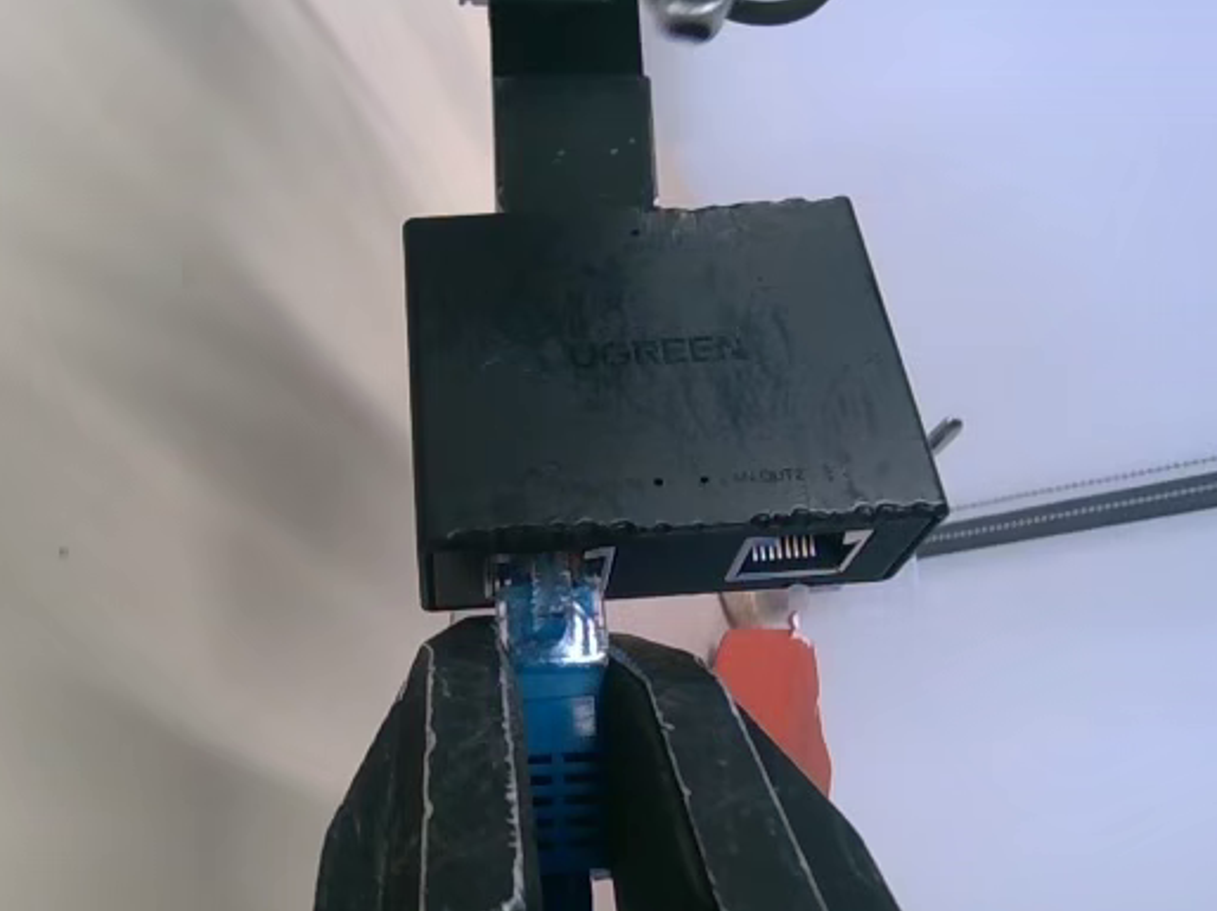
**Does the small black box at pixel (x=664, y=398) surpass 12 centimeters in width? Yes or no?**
No

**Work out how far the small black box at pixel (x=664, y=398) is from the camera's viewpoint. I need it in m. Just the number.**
0.104

